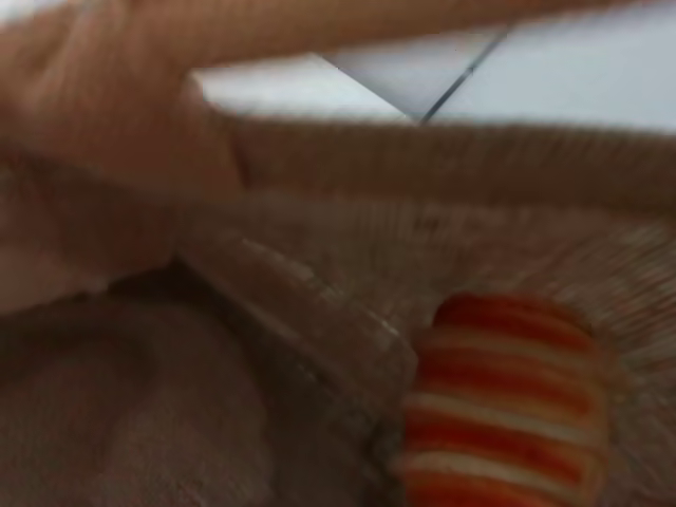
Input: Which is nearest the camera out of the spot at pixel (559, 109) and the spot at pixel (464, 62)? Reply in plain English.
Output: The spot at pixel (559, 109) is closer to the camera.
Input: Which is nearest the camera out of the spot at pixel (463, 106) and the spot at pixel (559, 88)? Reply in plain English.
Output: The spot at pixel (559, 88) is closer to the camera.
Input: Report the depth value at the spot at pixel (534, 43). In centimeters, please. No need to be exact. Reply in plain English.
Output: About 68 cm.
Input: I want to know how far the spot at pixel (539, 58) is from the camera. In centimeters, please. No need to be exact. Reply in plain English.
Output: Its depth is about 67 cm.
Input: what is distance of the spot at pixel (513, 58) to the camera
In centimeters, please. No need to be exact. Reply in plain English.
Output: The camera is 70 cm from the spot at pixel (513, 58).
